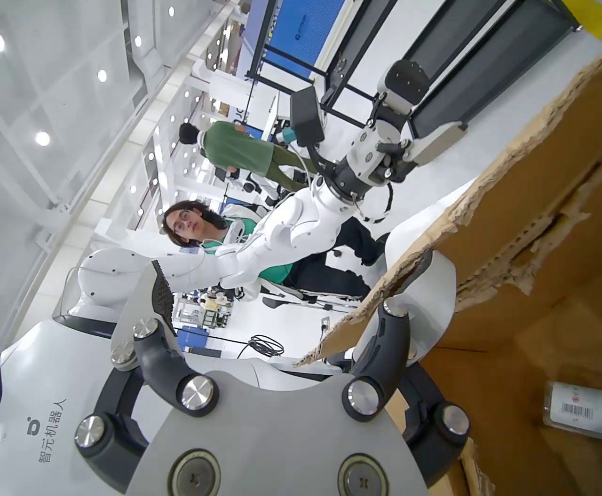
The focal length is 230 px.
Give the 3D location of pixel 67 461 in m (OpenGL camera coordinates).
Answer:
(-0.278, -0.282, -0.259)

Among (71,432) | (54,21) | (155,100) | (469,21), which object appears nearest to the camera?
(71,432)

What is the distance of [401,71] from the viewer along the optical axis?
0.245m

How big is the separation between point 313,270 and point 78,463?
1004 millimetres

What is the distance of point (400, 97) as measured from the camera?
0.847 ft

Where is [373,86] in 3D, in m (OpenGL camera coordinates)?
(0.825, 1.474, -2.036)

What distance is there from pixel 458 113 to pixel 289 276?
123.3 centimetres

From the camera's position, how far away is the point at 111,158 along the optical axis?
13.080 feet

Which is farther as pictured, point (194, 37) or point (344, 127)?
point (194, 37)

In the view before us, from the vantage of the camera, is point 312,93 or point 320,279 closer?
point 312,93

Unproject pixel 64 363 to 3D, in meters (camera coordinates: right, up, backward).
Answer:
(-0.316, -0.173, -0.310)

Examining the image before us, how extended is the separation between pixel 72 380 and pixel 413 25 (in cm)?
271.1

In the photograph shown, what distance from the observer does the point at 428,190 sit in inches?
50.47

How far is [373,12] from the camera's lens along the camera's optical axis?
2.575ft

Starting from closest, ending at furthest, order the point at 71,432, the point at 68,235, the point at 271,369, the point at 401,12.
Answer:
the point at 71,432
the point at 271,369
the point at 401,12
the point at 68,235

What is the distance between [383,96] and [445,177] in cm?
120.5

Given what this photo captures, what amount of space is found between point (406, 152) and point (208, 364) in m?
0.502

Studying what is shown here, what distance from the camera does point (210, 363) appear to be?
46.7 cm

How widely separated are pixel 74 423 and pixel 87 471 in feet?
0.216

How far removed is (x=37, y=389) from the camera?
0.925ft

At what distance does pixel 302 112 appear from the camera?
0.240m

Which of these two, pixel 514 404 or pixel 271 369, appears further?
pixel 271 369

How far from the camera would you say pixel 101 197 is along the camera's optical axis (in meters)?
3.845
